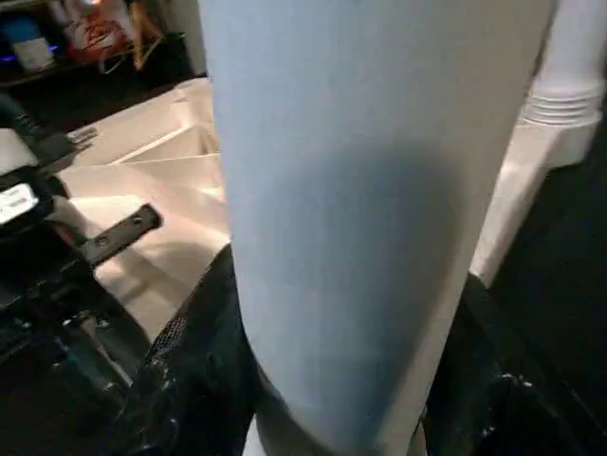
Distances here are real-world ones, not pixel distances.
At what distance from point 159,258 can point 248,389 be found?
23.9 centimetres

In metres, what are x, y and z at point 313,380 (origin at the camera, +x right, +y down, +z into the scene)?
(0.002, 0.026, 0.064)

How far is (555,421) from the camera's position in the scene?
0.053m

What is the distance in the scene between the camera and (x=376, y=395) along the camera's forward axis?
0.066 metres

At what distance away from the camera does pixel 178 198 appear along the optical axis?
13.22 inches

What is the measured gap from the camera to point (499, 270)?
0.787 feet

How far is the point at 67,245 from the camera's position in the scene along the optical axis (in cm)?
18.4

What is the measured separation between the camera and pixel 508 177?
0.982ft

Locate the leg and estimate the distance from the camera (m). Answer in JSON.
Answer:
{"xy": [360, 190], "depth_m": 0.048}

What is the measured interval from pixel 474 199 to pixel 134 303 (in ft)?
0.813

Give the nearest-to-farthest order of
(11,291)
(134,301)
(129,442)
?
(129,442) < (11,291) < (134,301)

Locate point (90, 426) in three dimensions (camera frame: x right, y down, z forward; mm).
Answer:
(-104, 96, 179)

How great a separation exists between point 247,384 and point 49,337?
0.511ft

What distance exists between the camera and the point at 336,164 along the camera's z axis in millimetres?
47

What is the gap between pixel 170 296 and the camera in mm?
252

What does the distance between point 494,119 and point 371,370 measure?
43 millimetres

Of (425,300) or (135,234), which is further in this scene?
(135,234)
